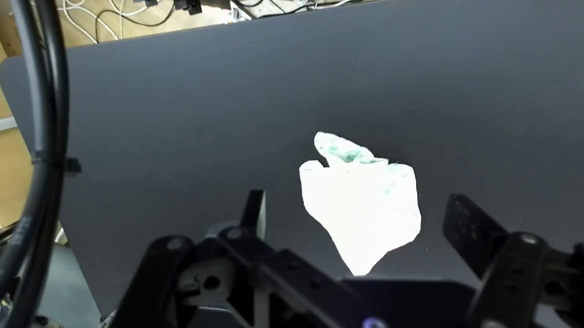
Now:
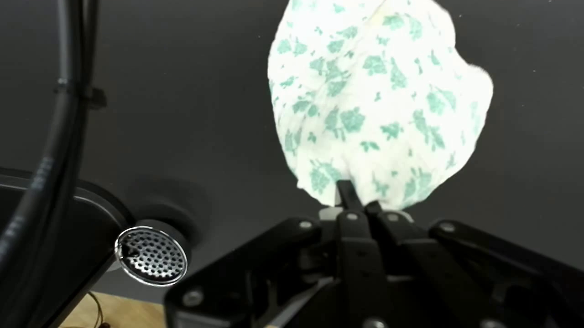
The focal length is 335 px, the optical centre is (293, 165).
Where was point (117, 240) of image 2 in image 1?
out of view
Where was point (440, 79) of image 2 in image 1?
hidden
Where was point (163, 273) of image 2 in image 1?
out of view
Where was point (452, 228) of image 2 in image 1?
on the gripper
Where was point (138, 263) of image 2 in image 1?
out of view
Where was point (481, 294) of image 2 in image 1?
on the gripper
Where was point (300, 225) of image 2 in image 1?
on the gripper
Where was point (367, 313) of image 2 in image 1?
on the gripper
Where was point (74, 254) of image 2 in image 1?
out of view
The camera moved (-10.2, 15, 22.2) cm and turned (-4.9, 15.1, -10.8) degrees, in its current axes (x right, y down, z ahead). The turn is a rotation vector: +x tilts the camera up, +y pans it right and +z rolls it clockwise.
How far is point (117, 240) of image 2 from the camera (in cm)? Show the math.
Same point in image 1: out of view, so can't triangulate
Estimated depth ≈ 39.4 cm
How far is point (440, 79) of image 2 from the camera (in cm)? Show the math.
Same point in image 1: hidden, so can't triangulate
Estimated depth ≈ 17.2 cm
